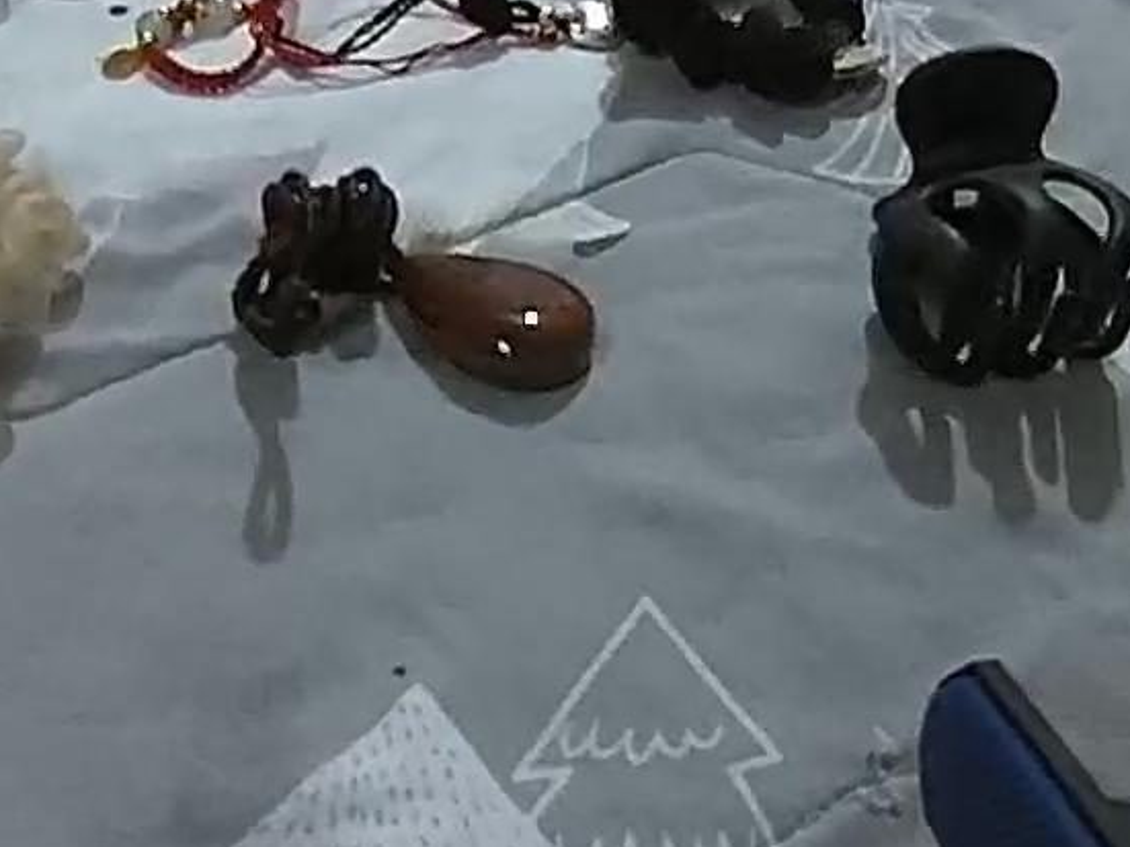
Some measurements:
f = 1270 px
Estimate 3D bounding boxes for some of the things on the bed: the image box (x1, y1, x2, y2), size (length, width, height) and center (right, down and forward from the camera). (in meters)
1. brown pendant necklace: [232, 168, 597, 394]; [0.058, 0.032, 0.017]; [-0.025, -0.023, 0.207] m

